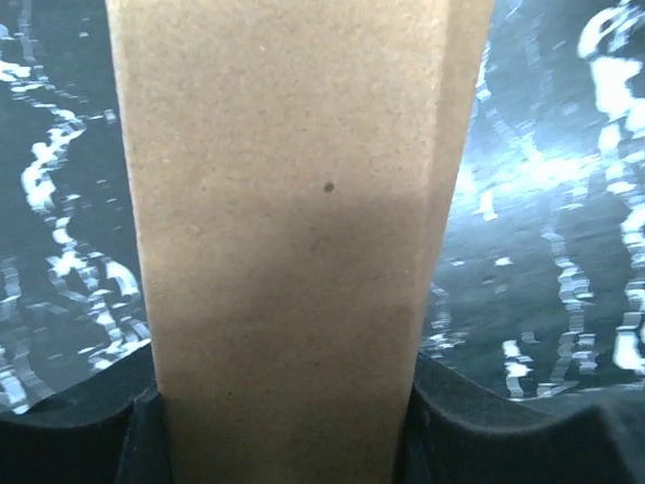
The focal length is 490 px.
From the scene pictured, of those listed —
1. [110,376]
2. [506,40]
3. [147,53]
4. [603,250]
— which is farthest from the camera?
[603,250]

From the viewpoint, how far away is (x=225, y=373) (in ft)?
0.251

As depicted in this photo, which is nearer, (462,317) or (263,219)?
(263,219)

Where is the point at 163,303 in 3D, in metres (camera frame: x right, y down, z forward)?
(-0.024, 0.009, 0.073)

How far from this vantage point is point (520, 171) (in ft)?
0.895

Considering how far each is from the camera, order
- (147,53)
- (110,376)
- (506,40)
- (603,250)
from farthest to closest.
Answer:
(603,250) > (506,40) > (110,376) > (147,53)

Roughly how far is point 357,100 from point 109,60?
25.0 cm

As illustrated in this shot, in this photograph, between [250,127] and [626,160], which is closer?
[250,127]

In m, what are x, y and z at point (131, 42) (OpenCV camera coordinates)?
(-0.024, -0.025, 0.060)

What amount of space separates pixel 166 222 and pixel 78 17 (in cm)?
24.9

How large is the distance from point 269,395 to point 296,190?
0.034m

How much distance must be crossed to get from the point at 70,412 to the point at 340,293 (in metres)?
0.043

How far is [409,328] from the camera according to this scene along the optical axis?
0.076 meters

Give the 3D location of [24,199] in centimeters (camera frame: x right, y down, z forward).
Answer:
(-18.5, -2.6, 29.2)

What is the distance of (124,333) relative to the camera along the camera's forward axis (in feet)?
1.042

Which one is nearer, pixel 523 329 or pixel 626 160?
pixel 626 160

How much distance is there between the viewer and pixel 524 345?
1.002 ft

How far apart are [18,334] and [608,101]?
387 millimetres

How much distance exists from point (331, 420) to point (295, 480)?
15 mm

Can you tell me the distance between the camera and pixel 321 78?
6.1 cm

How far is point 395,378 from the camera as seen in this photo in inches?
3.08

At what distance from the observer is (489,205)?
27.9 cm

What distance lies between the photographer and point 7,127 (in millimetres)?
278
